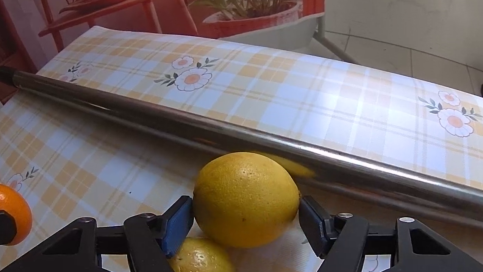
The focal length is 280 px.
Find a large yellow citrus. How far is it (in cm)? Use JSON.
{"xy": [246, 199], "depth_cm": 12.9}
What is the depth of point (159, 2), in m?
0.741
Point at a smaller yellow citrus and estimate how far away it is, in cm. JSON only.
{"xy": [203, 261], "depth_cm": 12.6}
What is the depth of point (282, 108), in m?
0.247
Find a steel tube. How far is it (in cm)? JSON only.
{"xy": [335, 159], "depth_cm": 17.1}
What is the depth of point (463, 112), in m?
0.219
